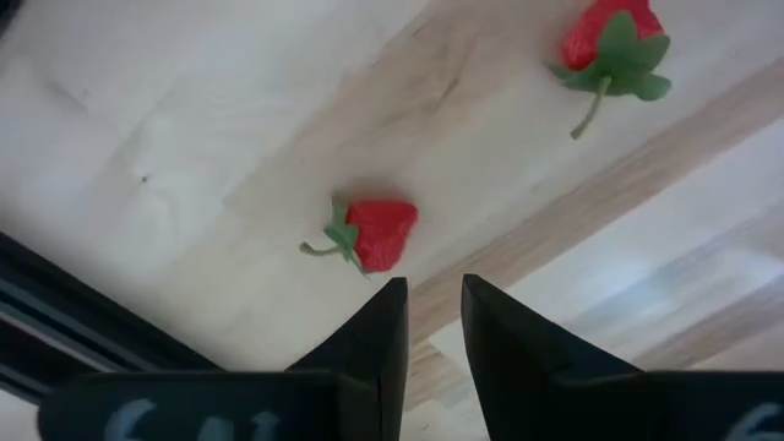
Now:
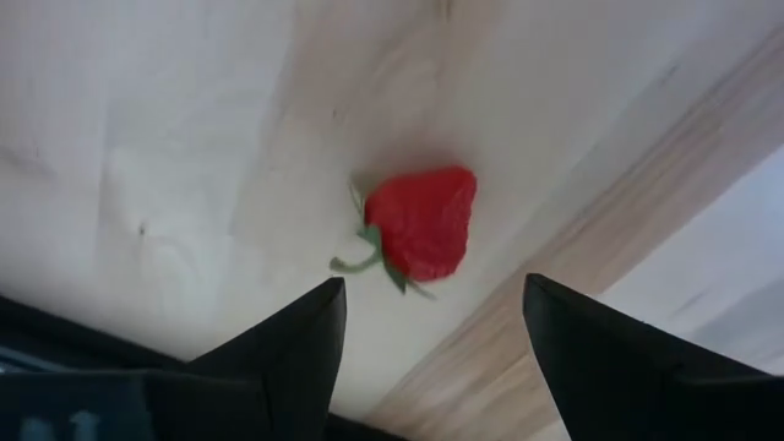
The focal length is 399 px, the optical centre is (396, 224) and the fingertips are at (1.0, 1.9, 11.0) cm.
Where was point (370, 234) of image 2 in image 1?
[347, 231]
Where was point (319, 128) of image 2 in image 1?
[324, 153]
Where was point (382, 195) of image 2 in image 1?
[361, 209]
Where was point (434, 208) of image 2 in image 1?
[394, 225]
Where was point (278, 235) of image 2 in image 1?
[263, 216]
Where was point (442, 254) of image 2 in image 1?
[388, 256]
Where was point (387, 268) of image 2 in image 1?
[347, 258]
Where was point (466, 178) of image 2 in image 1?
[413, 212]
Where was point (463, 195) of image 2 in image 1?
[409, 222]
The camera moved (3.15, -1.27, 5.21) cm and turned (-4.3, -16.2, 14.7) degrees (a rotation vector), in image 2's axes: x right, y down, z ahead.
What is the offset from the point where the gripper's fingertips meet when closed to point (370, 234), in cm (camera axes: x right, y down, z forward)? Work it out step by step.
In image 1: (347, 231)
Lens distortion: small
Without the rotation = (347, 231) rotated by (4.3, 16.2, -14.7) degrees = (459, 199)
Disparity in x = 459 - 370 = 89 px
Pixels from centre = 459 - 396 = 63 px
Depth = (focal length * move right - pixels from centre * move ahead) / disparity = (399 * 3.15 - 63 * 5.21) / 89 = (1256.85 - 328.23) / 89 = 928.62 / 89 = 10.4 cm
Right of the camera = (x - centre x) * depth / focal length = (370 - 396) * 10.4 / 399 = -0.7 cm
Down from the camera = (y - centre y) * depth / focal length = (234 - 224) * 10.4 / 399 = 0.3 cm
Offset = (right, down, depth) - fingertips = (-0.7, 0.3, 10.4) - (1.0, 1.9, 11.0) = (-1.7, -1.6, -0.6) cm
Between the fingers? maybe
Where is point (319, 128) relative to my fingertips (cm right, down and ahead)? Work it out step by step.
In image 1: (324, 153)
Lens distortion: small
Without the rotation = (324, 153) rotated by (4.3, 16.2, -14.7) degrees = (417, 130)
Disparity in x = 417 - 319 = 98 px
Pixels from centre = 417 - 396 = 21 px
Depth = (focal length * move right - pixels from centre * move ahead) / disparity = (399 * 3.15 - 21 * 5.21) / 98 = (1256.85 - 109.41) / 98 = 1147.44 / 98 = 11.7 cm
Right of the camera = (x - centre x) * depth / focal length = (319 - 396) * 11.7 / 399 = -2.3 cm
Down from the camera = (y - centre y) * depth / focal length = (128 - 224) * 11.7 / 399 = -2.8 cm
Offset = (right, down, depth) - fingertips = (-2.3, -2.8, 11.7) - (1.0, 1.9, 11.0) = (-3.3, -4.7, 0.7) cm
Between the fingers? no
